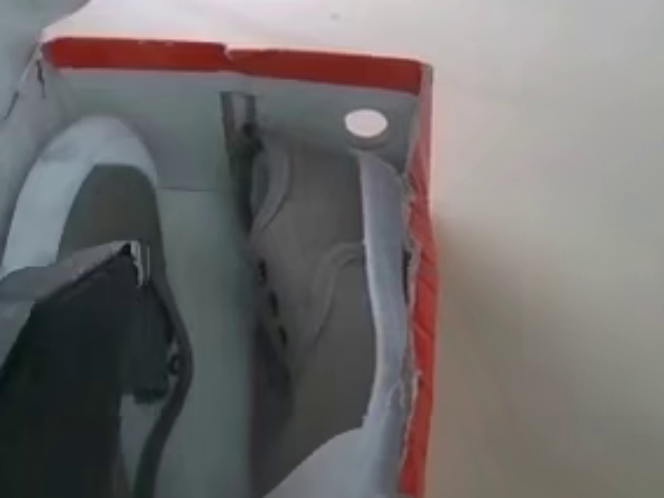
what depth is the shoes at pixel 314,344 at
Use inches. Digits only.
10.6
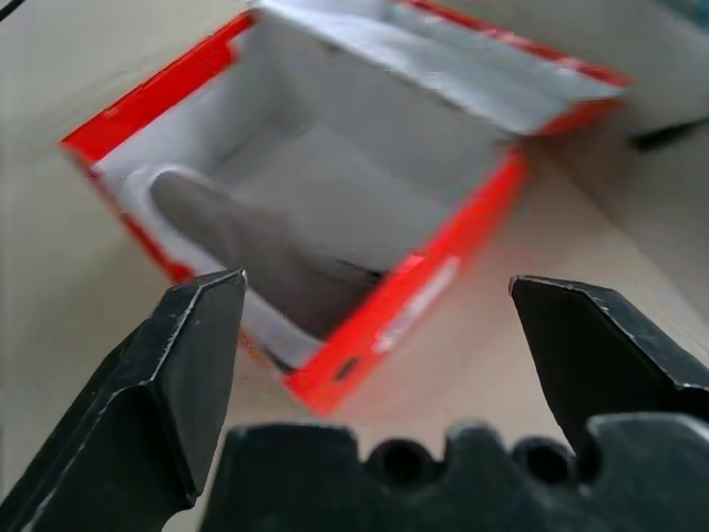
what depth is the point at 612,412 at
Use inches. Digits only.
2.6
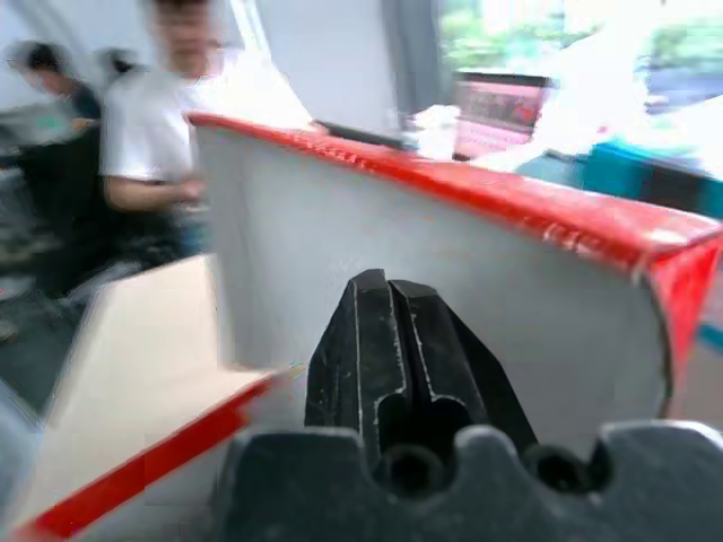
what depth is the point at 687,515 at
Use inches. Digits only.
1.6
